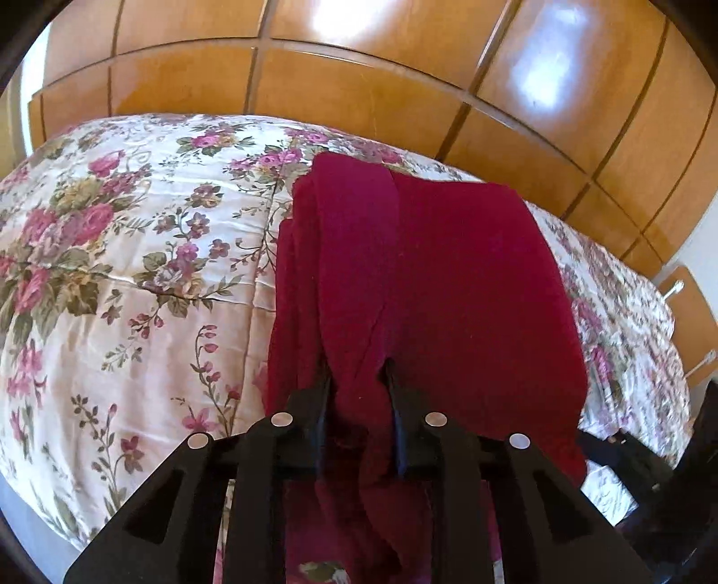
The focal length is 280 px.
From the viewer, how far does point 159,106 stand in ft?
1.165

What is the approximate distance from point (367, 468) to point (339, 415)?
2.1 centimetres

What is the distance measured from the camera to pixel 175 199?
0.199m

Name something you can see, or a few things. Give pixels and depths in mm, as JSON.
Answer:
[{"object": "cream quilt", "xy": [135, 279], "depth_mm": 143}]

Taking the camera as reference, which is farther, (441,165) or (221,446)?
(441,165)

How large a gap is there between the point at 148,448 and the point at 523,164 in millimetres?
692

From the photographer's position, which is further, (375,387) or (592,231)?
(592,231)

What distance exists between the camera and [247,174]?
24.7 cm

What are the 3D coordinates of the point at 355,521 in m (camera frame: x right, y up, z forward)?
(-0.001, -0.086, 0.082)

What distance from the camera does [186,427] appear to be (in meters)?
0.105

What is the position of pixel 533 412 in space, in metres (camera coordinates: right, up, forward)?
(0.091, -0.058, 0.114)

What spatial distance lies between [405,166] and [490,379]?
31.5 cm

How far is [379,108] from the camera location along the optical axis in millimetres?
413

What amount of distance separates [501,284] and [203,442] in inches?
6.04

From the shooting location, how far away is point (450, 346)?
0.118 m

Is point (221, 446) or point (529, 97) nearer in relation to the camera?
point (221, 446)

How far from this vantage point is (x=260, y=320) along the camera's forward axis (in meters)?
0.160

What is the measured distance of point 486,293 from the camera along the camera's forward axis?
0.135m
